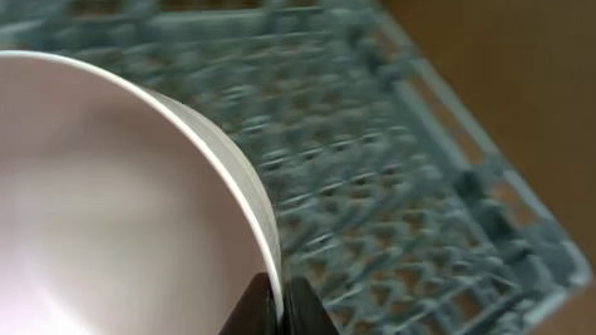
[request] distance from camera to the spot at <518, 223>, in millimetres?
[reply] 501 millimetres
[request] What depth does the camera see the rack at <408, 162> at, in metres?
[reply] 0.526 metres
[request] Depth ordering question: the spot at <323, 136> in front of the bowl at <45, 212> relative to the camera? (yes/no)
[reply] no
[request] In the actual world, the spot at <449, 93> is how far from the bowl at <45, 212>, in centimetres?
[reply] 52.2 centimetres
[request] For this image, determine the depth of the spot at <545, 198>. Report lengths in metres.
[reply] 0.649 metres
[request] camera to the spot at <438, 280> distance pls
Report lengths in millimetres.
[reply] 465 millimetres
